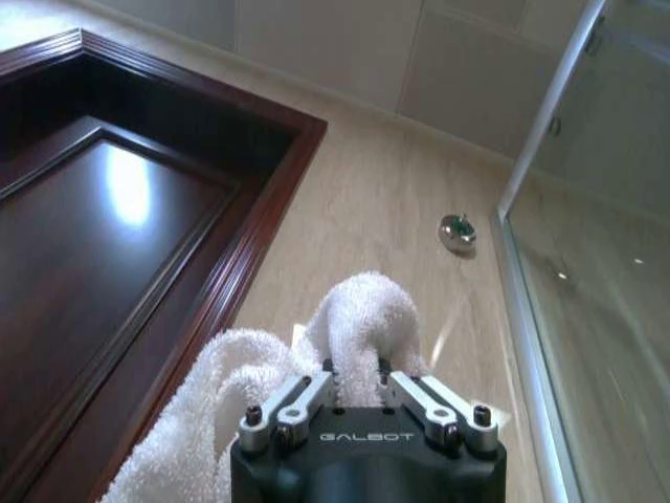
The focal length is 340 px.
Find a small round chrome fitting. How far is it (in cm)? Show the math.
Position in the image: (456, 232)
Opposite edges: (438, 235), (475, 235)
Apparent span = 475 - 438 = 37 px
True span ≈ 9.4 cm
Depth = focal length * true span / apparent span = 340 * 9.4 / 37 = 86.4 cm
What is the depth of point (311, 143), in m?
0.980
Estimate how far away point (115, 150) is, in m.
0.965
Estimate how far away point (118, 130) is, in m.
1.026
